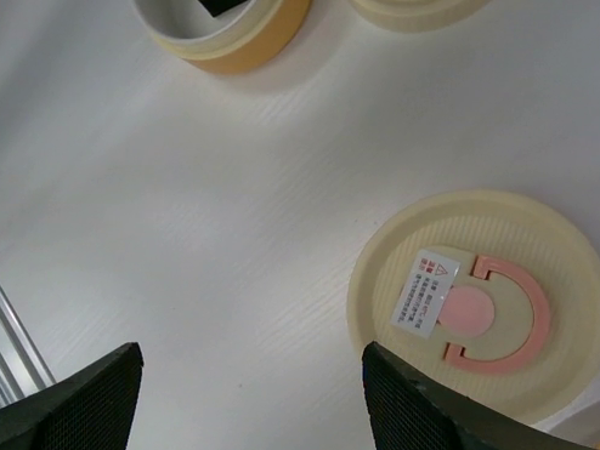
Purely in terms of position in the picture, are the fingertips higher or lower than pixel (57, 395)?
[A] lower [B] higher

[B] higher

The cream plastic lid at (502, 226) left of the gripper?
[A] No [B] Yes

[A] No

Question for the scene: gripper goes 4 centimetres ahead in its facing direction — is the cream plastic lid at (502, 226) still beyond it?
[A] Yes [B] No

[A] Yes

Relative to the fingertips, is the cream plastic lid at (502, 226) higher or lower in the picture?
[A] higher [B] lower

[A] higher

